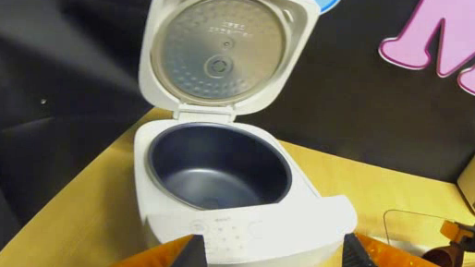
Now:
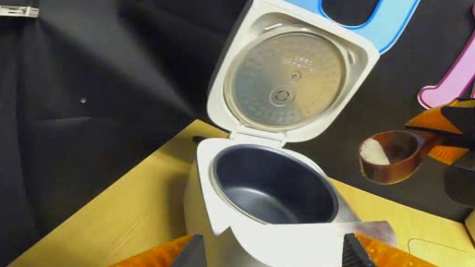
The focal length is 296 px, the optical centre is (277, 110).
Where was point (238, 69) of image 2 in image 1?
[163, 45]
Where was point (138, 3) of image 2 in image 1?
out of view
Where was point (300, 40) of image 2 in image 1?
[224, 4]
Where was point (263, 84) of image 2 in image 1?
[194, 57]
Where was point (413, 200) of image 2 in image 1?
[395, 163]
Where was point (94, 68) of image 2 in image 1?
[47, 68]
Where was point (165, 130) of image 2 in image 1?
[126, 118]
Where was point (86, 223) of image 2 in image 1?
[46, 223]
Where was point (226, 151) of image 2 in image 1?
[166, 133]
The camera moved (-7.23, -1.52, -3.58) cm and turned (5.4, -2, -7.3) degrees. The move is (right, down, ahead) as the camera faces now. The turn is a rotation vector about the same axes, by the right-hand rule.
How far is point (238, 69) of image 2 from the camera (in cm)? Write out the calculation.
Match in image 1: (163, 45)
Lens distortion: too large to triangulate
Estimated depth ≈ 42.0 cm
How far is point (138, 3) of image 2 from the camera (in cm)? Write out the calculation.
Match in image 1: out of view, so can't triangulate
Estimated depth ≈ 57.7 cm
